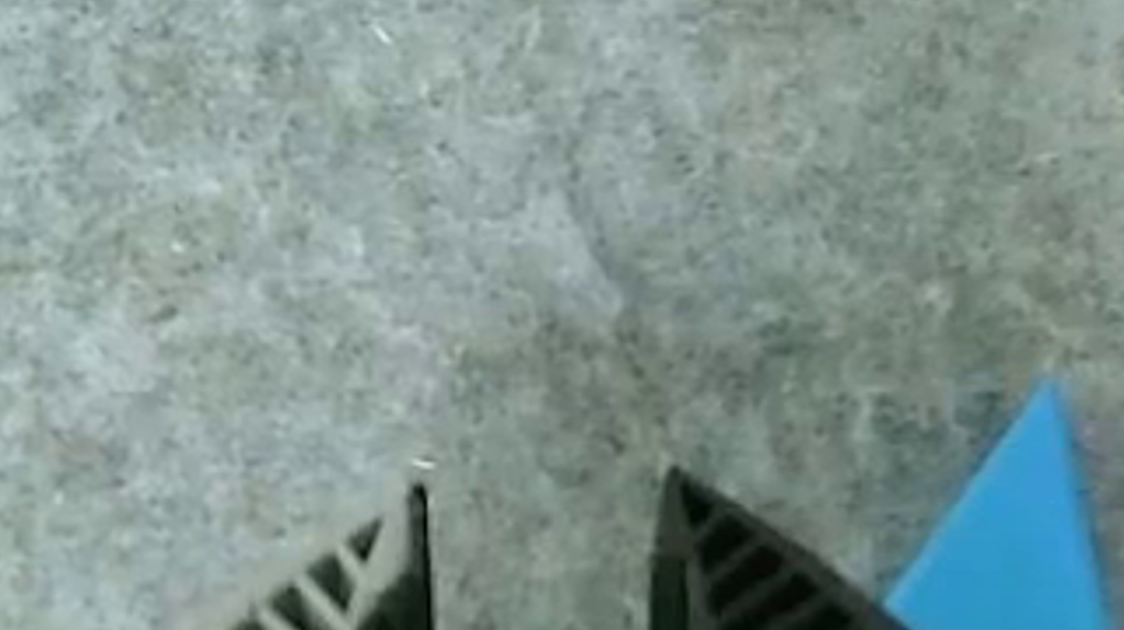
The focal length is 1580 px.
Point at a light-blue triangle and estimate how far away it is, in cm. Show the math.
Position in the image: (1003, 596)
Edges: (894, 588), (1093, 546)
Apparent size = √((1093 − 894)² + (588 − 546)²) = 203 px
Physical size ≈ 2.1 cm
Distance = focal length × physical size ÷ apparent size = 1580 × 2.1 ÷ 203 = 16.3 cm
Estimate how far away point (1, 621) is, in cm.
17.9
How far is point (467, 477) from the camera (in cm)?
18.0
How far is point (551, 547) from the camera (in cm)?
17.6
